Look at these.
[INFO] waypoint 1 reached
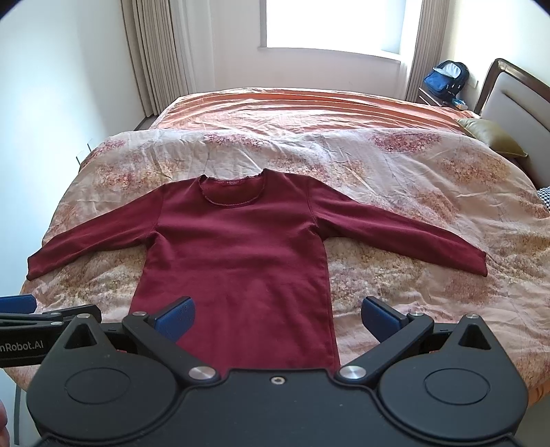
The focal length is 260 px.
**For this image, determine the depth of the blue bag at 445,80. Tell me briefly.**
Close to 1.56 meters.

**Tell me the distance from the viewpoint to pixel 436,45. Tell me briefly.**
Looks like 1.64 meters.

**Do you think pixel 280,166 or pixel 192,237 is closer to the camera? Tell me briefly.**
Looks like pixel 192,237.

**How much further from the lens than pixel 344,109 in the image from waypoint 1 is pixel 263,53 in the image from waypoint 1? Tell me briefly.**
By about 0.81 meters.

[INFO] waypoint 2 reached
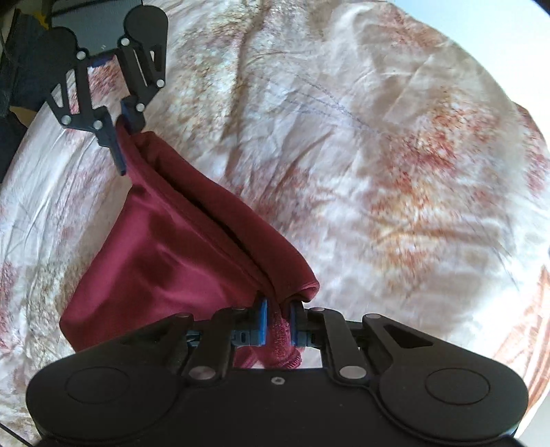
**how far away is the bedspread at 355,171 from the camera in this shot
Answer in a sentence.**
I'd estimate 0.28 meters.

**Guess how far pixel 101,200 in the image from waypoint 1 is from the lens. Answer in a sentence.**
The depth is 0.58 meters.

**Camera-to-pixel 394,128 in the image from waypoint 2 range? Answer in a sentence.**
I'd estimate 0.27 meters.

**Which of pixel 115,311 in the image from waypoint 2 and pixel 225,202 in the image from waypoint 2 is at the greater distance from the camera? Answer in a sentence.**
My answer is pixel 115,311 in the image from waypoint 2.

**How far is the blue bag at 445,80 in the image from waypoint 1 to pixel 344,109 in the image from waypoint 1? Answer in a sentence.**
It comes to 1.33 meters.

